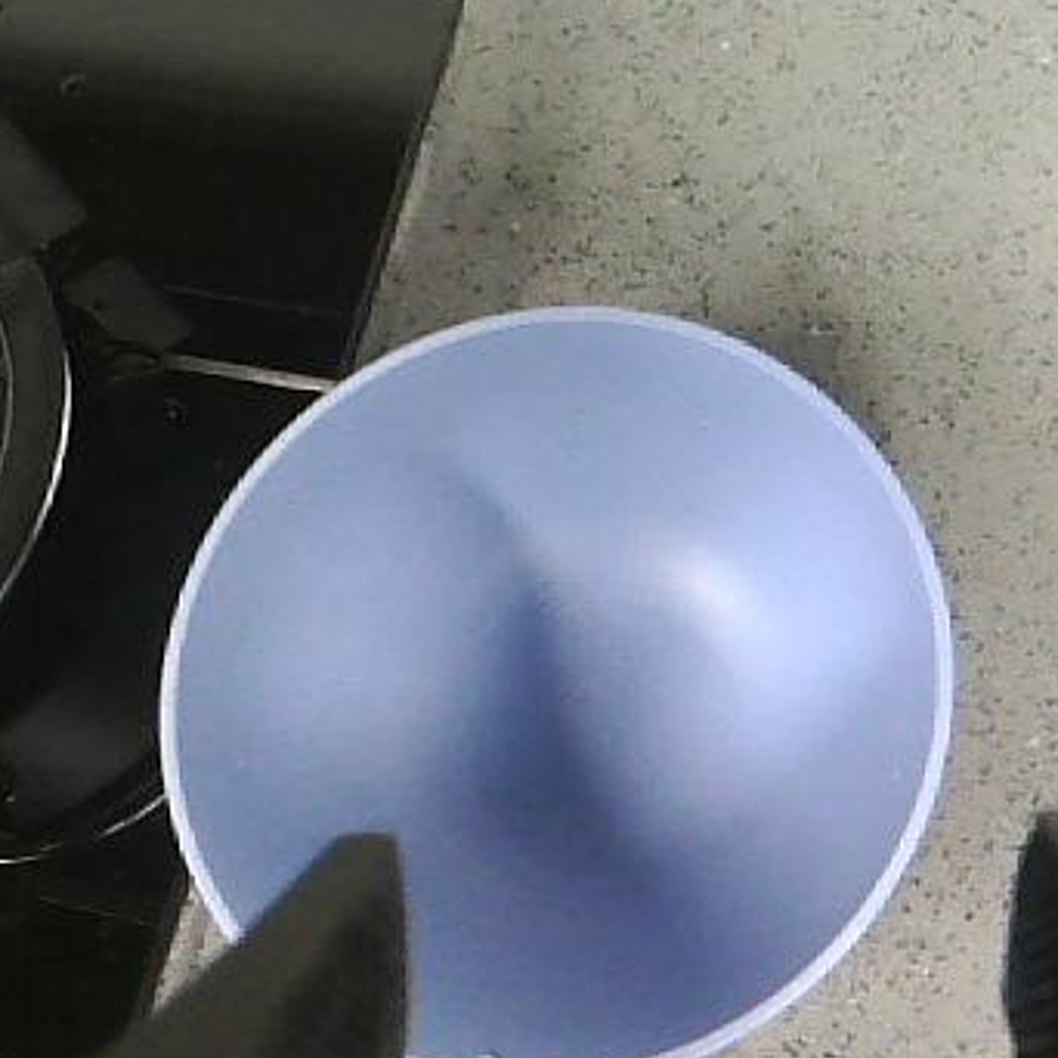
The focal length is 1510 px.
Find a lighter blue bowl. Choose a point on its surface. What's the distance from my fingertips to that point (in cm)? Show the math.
Where the fingertips would meet: at (729, 932), depth ≈ 11.7 cm
Lighter blue bowl: at (573, 607), depth ≈ 35.2 cm
Forward = object depth - fingertip depth = 35.2 - 11.7 = 23.5 cm
Right of the fingertips ≈ -3.5 cm
Down from the fingertips ≈ -1.2 cm
Distance = sqrt(forward^2 + right^2 + down^2) = sqrt(23.5^2 + (-3.5)^2 + (-1.2)^2) = 23.8 cm
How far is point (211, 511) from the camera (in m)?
0.378
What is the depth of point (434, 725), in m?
0.343
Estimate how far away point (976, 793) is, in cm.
34.0
